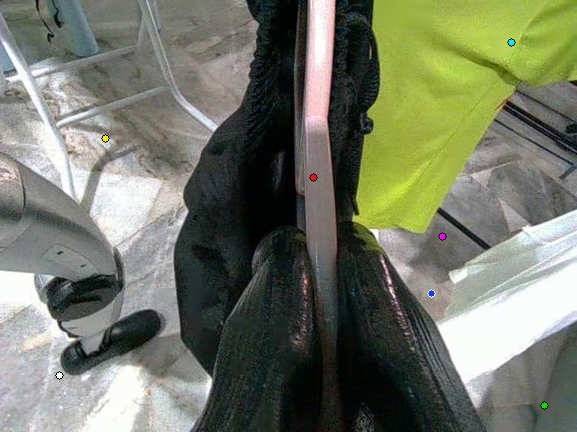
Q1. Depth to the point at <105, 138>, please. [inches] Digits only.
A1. 40.6

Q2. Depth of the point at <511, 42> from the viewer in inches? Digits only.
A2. 20.0

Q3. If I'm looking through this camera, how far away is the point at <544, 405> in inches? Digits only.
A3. 29.5

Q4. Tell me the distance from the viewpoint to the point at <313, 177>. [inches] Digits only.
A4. 3.0

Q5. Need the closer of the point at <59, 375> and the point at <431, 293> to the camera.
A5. point at <59, 375>

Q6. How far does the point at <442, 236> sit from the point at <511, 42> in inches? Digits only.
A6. 24.2

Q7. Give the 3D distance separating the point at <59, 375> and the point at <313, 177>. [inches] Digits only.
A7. 32.1

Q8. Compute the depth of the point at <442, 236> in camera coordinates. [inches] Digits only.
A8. 40.4

